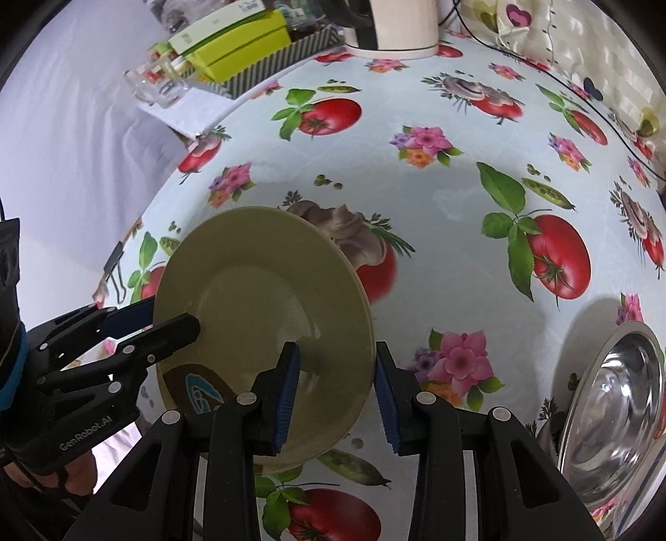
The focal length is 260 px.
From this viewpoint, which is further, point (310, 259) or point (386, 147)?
point (386, 147)

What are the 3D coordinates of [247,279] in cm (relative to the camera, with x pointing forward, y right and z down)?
(14.3, -4.9, -0.2)

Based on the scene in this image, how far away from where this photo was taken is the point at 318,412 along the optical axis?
0.113 meters

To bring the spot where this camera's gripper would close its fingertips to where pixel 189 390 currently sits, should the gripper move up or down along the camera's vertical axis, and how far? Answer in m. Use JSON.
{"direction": "down", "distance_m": 0.031}

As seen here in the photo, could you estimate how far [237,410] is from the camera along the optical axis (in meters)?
0.070

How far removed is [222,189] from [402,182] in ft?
0.551

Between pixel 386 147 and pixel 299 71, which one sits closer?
pixel 386 147

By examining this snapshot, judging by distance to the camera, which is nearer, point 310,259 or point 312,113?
point 310,259

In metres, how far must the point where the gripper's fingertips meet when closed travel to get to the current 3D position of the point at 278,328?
0.033

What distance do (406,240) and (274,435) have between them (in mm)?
140

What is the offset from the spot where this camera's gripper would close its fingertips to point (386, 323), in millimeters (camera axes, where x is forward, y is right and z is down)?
(22, 32, -12)

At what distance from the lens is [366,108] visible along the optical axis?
21.3 cm

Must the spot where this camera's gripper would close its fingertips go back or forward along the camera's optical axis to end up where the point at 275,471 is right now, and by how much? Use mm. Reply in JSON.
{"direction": "back", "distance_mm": 24}

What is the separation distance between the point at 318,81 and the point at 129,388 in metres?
0.355

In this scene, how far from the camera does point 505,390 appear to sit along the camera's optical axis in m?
0.120

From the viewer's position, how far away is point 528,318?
0.422ft

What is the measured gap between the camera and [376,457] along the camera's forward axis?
128 millimetres

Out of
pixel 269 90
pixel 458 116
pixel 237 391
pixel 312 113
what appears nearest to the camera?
pixel 237 391

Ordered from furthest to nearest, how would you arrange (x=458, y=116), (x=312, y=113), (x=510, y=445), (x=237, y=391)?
1. (x=312, y=113)
2. (x=458, y=116)
3. (x=237, y=391)
4. (x=510, y=445)

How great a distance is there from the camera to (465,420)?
6.7 cm

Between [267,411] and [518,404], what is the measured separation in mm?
147

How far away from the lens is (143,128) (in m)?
0.631

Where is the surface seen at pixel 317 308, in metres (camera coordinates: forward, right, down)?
(0.126, -0.007, 0.012)

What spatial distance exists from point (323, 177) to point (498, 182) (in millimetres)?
143

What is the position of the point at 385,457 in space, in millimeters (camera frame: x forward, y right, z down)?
(127, 32, 106)

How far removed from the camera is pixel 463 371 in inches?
5.17

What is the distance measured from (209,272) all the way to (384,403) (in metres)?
0.126
